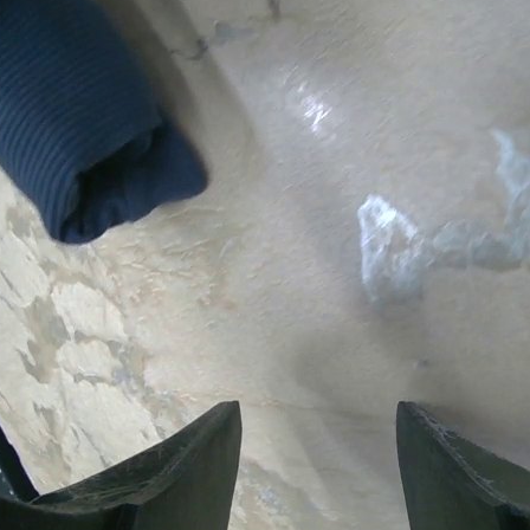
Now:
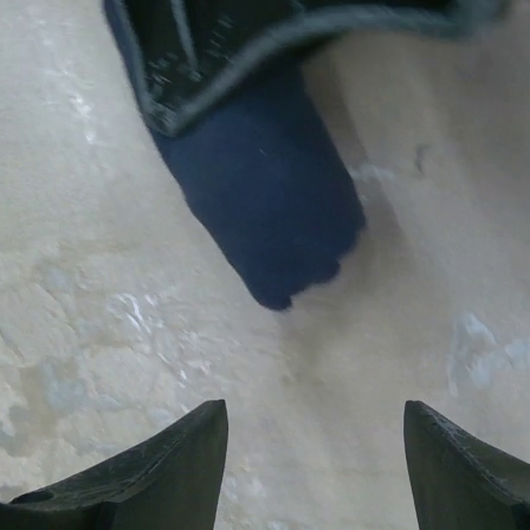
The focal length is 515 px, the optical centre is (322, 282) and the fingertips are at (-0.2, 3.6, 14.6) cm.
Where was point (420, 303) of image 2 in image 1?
[316, 194]
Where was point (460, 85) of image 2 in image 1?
out of view
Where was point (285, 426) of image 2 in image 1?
[213, 352]
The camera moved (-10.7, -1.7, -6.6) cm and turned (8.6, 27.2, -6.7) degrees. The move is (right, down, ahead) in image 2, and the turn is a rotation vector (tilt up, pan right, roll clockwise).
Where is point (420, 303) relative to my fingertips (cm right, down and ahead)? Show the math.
In image 1: (316, 194)
Lens distortion: small
Without the rotation = (316, 194) rotated by (-8.6, -27.2, 6.7) degrees = (60, 252)
Parallax in x = 60 - 420 = -360 px
Pixels from centre = 60 - 322 = -262 px
Depth = (focal length × move right - pixels from centre × move ahead) / parallax = (515 × (-10.7) - (-262) × (-6.6)) / (-360) = (-5510.5 - 1729.2) / (-360) = -7239.7 / (-360) = 20.1 cm
Right of the camera = (x - centre x) × depth / focal length = (420 - 322) × 20.1 / 515 = 3.8 cm
Down from the camera = (y - centre y) × depth / focal length = (303 - 282) × 20.1 / 515 = 0.8 cm
From the fingertips = (right, down, depth) - fingertips = (3.8, 0.8, 20.1) - (-0.2, 3.6, 14.6) = (4.0, -2.8, 5.5) cm
Would closing now pinch that exact spot? no
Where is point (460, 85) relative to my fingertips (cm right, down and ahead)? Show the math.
In image 1: out of view, so can't triangulate
Estimated depth ≈ 19.2 cm
Right of the camera = (x - centre x) × depth / focal length = (460 - 322) × 19.2 / 515 = 5.1 cm
Down from the camera = (y - centre y) × depth / focal length = (85 - 282) × 19.2 / 515 = -7.3 cm
From the fingertips = (right, down, depth) - fingertips = (5.1, -7.3, 19.2) - (-0.2, 3.6, 14.6) = (5.3, -10.9, 4.6) cm
Would closing now pinch that exact spot? no
